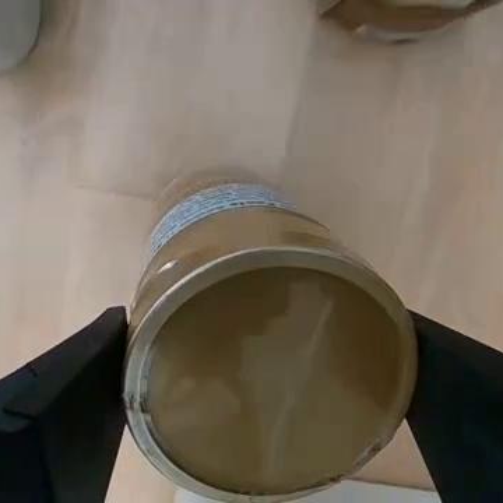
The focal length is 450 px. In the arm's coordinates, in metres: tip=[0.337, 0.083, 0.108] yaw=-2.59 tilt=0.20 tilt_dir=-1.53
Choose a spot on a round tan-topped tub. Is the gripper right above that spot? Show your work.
Round tan-topped tub: at (268, 370)
Spot straight below the gripper: (263, 335)
Offset right in the picture ≈ -0.003 m
Offset up in the picture ≈ 0.001 m
Picture right, in the arm's axes = (cos(yaw), sin(yaw)) = (cos(-2.59), sin(-2.59)) = (-0.852, -0.524)
Picture up, in the arm's axes = (-sin(yaw), cos(yaw)) = (0.524, -0.852)
Move = offset right × picture right + offset up × picture up = -0.003 × (-0.852, -0.524) + 0.001 × (0.524, -0.852) = (0.003, 0.001) m
Goal = tip + move = (0.337, 0.083) + (0.003, 0.001) = (0.340, 0.084) m
Distance to move = √(0.003² + 0.001²) = 0.003 m
Lined up (within 0.02 m)? 0.003 < 0.02, so yes
